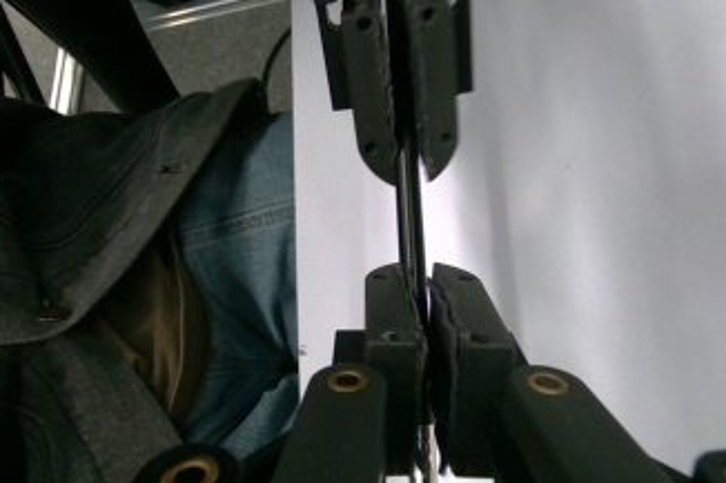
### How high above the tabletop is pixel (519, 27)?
It's 0 mm up.

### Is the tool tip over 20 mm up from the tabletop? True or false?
True

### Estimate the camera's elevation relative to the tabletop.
The camera is at 166 mm.

